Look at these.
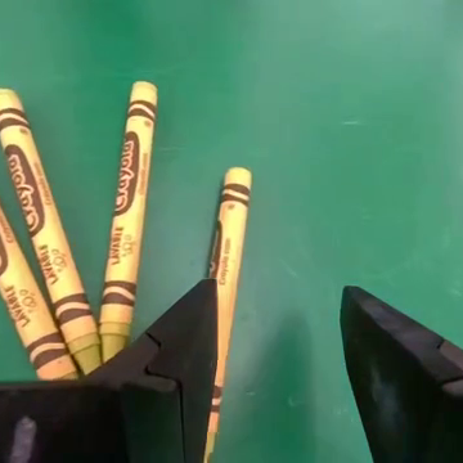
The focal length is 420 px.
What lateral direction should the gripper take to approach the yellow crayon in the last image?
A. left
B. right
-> A.
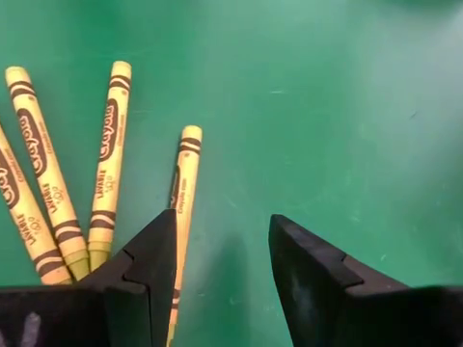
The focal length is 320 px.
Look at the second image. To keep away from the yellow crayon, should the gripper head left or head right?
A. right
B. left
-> A.
